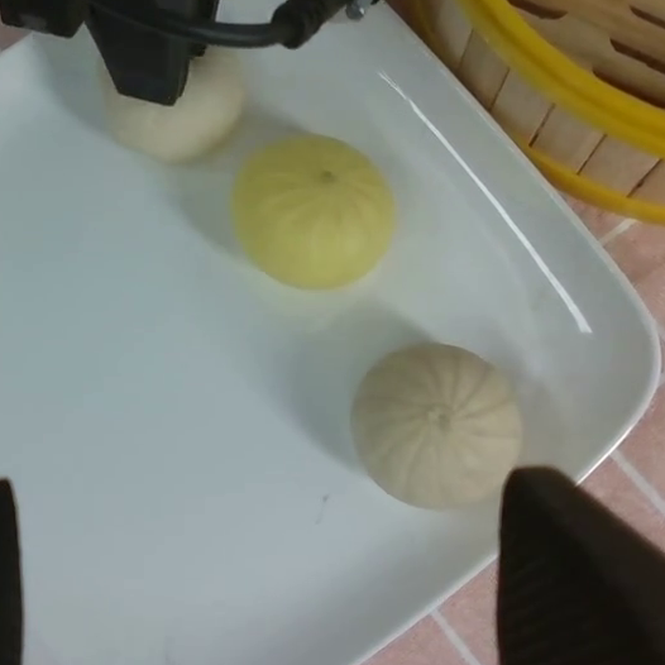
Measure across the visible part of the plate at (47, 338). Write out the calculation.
Actual size: about 24.9 cm
Opposite edges: (2, 55), (421, 616)
Apparent size = sqrt((421 - 2)^2 + (616 - 55)^2) = 700 px
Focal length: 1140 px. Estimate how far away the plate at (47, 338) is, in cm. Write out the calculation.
Depth = focal length * actual size / apparent size = 1140 * 24.9 / 700 = 40.6 cm
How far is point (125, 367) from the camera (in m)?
0.407
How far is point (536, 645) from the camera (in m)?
0.106
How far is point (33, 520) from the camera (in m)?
0.394
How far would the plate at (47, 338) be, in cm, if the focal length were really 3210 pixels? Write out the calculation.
Depth = focal length * actual size / apparent size = 3210 * 24.9 / 700 = 114.2 cm
